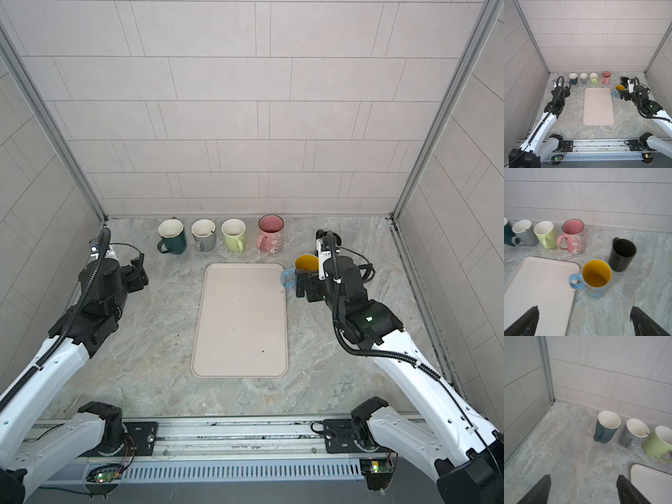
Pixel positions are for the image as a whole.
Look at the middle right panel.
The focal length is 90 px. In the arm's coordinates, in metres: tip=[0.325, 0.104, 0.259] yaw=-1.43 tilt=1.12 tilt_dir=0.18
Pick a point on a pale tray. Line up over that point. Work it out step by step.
Pale tray: at (535, 284)
Where the gripper would land: (588, 327)
Error right in the picture ~ -0.203 m
Error up in the picture ~ 0.134 m
Picture right, in the arm's axes = (cos(yaw), sin(yaw)) = (cos(-1.43), sin(-1.43)) = (0.140, -0.990)
Picture up, in the arm's axes = (-sin(yaw), cos(yaw)) = (0.990, 0.140)
Move = error right * picture right + error up * picture up = -0.203 * (0.140, -0.990) + 0.134 * (0.990, 0.140) = (0.104, 0.220) m
New position = tip + move = (0.325, 0.104) + (0.104, 0.220) = (0.429, 0.324) m
Distance to move = sqrt(0.104**2 + 0.220**2) = 0.243 m
Lined up before moving (within 0.02 m)? 0.243 >= 0.02, so no
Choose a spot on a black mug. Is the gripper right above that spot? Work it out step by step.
Black mug: at (621, 256)
Where the gripper would land: (588, 327)
Error right in the picture ~ 0.117 m
Error up in the picture ~ 0.172 m
Picture right, in the arm's axes = (cos(yaw), sin(yaw)) = (cos(-1.43), sin(-1.43)) = (0.140, -0.990)
Picture up, in the arm's axes = (-sin(yaw), cos(yaw)) = (0.990, 0.140)
Move = error right * picture right + error up * picture up = 0.117 * (0.140, -0.990) + 0.172 * (0.990, 0.140) = (0.187, -0.092) m
New position = tip + move = (0.325, 0.104) + (0.187, -0.092) = (0.512, 0.012) m
Distance to move = sqrt(0.187**2 + (-0.092)**2) = 0.208 m
Lined up (within 0.02 m)? 0.208 >= 0.02, so no
